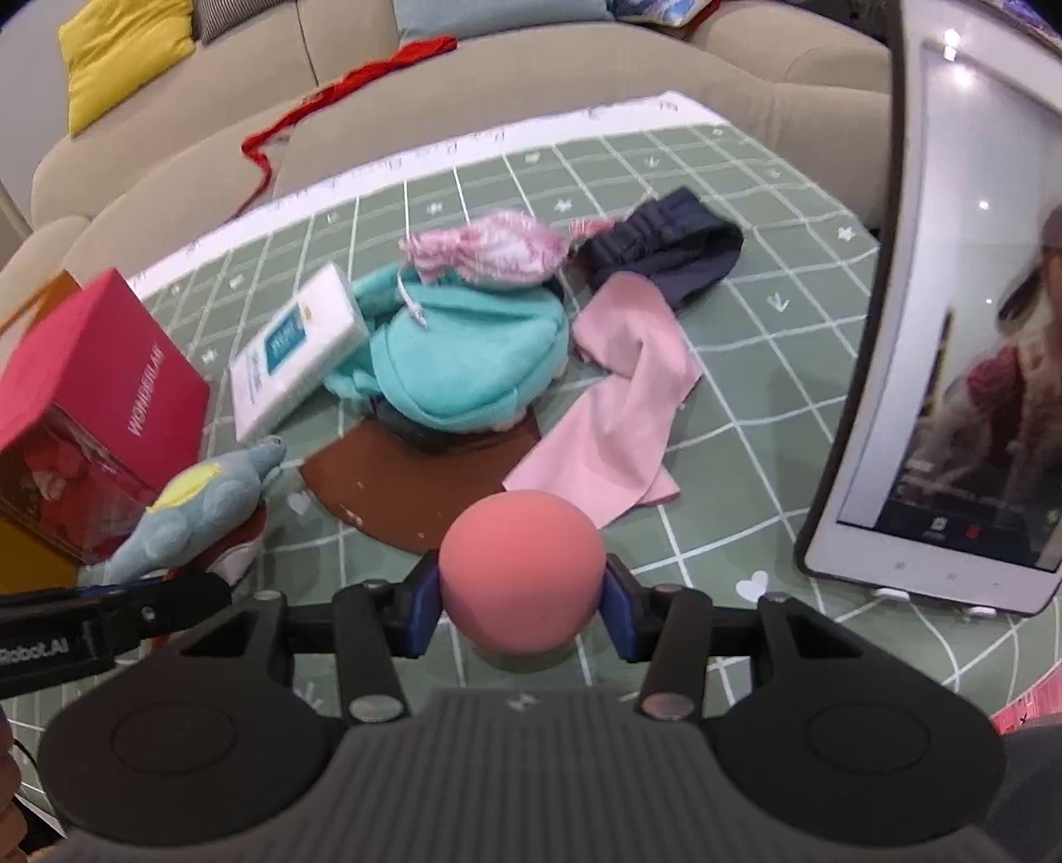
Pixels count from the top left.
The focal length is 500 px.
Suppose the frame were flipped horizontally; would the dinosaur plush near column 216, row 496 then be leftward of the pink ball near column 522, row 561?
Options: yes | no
no
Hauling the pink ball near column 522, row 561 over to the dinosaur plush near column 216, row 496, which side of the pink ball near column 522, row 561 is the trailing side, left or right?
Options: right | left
right
